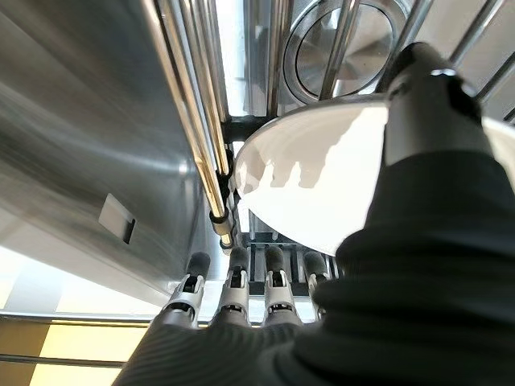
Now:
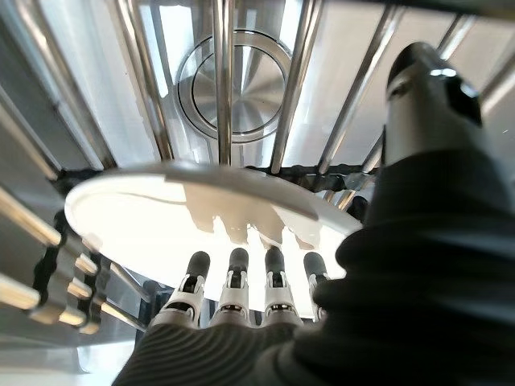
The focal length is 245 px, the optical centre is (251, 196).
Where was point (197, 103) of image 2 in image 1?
[299, 69]
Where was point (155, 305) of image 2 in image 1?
[254, 252]
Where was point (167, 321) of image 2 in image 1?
on the gripper
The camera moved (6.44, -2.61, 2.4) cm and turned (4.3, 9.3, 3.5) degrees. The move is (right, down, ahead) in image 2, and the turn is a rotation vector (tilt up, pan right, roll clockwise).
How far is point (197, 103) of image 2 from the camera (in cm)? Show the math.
Match in image 1: (299, 69)
Lens distortion: small
Corrected for the turn = (299, 69) rotated by (-4.3, -9.3, -3.5) degrees = (251, 92)
Parallax in x = 251 − 197 = 54 px
Pixels from centre = 251 − 251 = 0 px
Depth = (focal length × move right − pixels from centre × move ahead) ÷ parallax = (245 × 6.44 − 0 × 2.4) ÷ 54 = (1577.8 − 0) ÷ 54 = 1577.8 ÷ 54 = 29.2 cm
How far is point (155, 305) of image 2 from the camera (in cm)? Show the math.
Match in image 1: (254, 252)
Lens distortion: small
Corrected for the turn = (254, 252) rotated by (-4.3, -9.3, -3.5) degrees = (218, 273)
Parallax in x = 218 − 155 = 63 px
Pixels from centre = 218 − 251 = -33 px
Depth = (focal length × move right − pixels from centre × move ahead) ÷ parallax = (245 × 6.44 − (-33) × 2.4) ÷ 63 = (1577.8 − (-79.2)) ÷ 63 = 1657 ÷ 63 = 26.3 cm
